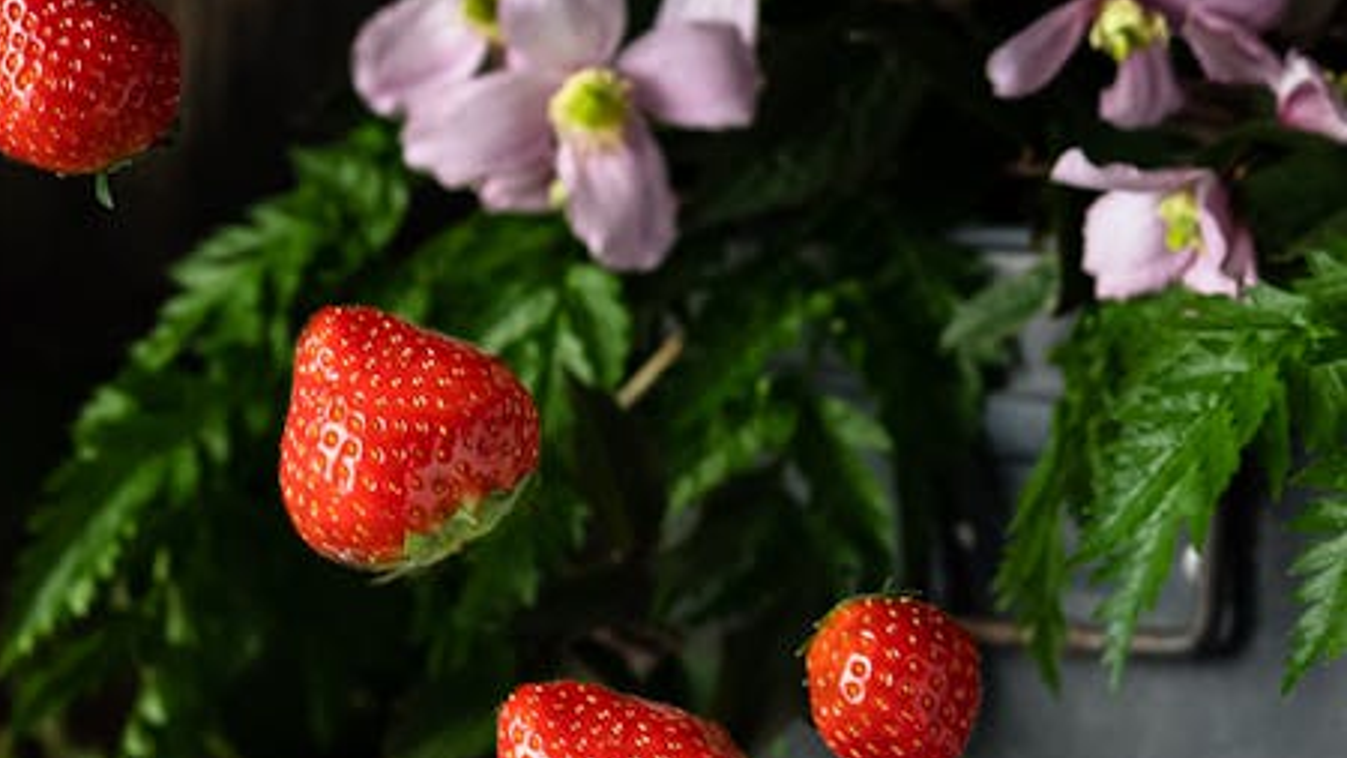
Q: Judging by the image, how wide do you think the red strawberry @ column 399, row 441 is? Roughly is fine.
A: The physical width of the red strawberry @ column 399, row 441 comes out to 4 centimeters.
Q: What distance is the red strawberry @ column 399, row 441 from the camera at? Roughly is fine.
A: The distance between the camera and the red strawberry @ column 399, row 441 comes out to 96 centimeters.
